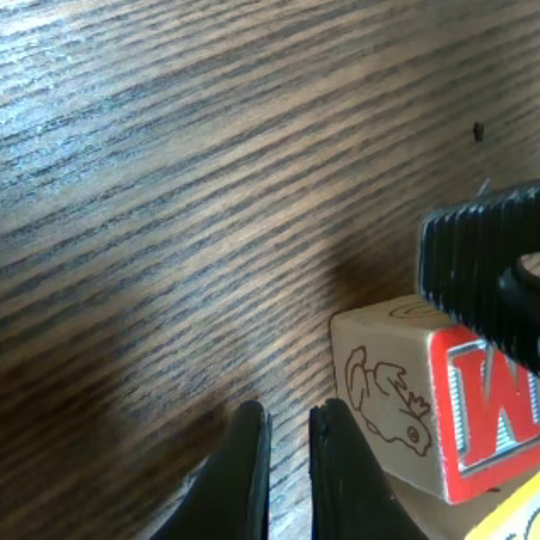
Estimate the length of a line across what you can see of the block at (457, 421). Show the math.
Real size ≈ 4.5 cm
Edge pixels: (331, 333), (528, 471)
Size in pixels = √((528 − 331)² + (471 − 333)²) = 241 px
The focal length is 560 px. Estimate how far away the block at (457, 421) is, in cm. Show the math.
Distance = focal length × real size / size in pixels = 560 × 4.5 / 241 = 10.5 cm
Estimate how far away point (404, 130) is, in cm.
12.9
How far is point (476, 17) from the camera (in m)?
0.141
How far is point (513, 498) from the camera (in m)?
0.101
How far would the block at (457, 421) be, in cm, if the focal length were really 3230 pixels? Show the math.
Distance = focal length × real size / size in pixels = 3230 × 4.5 / 241 = 60.3 cm
